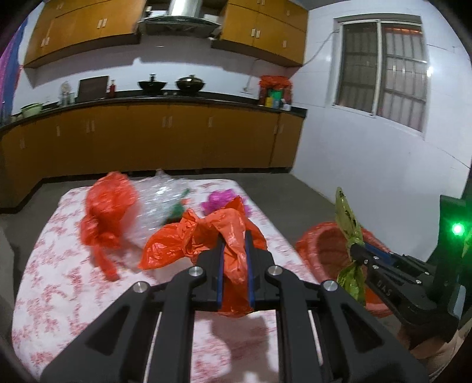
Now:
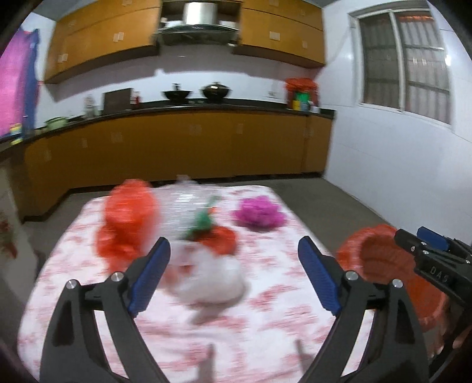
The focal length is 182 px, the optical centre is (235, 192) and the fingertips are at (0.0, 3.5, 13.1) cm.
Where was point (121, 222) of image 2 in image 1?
[105, 212]
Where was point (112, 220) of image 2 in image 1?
[96, 210]
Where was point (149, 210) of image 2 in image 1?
[130, 201]
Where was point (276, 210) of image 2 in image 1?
[241, 202]
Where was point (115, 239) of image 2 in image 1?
[97, 228]
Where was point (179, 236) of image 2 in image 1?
[156, 224]
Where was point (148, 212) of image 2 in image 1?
[130, 203]
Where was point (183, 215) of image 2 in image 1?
[160, 206]
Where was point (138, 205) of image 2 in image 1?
[120, 197]
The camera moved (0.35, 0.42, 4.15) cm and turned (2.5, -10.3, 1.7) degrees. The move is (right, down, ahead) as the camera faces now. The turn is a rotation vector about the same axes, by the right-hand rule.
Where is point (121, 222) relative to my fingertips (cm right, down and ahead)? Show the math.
In image 1: (105, 212)
Lens distortion: too large to triangulate
Estimated depth ≈ 21.2 cm
Right of the camera ≈ -15.7 cm
Down from the camera ≈ 4.2 cm
Offset = (right, down, depth) - fingertips = (-15.7, 4.2, 21.2) - (0.0, 3.5, 13.1) = (-15.7, 0.7, 8.1) cm
Between the fingers? no
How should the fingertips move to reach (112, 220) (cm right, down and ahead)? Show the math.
In image 1: (96, 210)
Lens distortion: too large to triangulate
Estimated depth ≈ 21.0 cm
Right of the camera ≈ -17.1 cm
Down from the camera ≈ 3.9 cm
Offset = (right, down, depth) - fingertips = (-17.1, 3.9, 21.0) - (0.0, 3.5, 13.1) = (-17.1, 0.4, 7.9) cm
Between the fingers? no
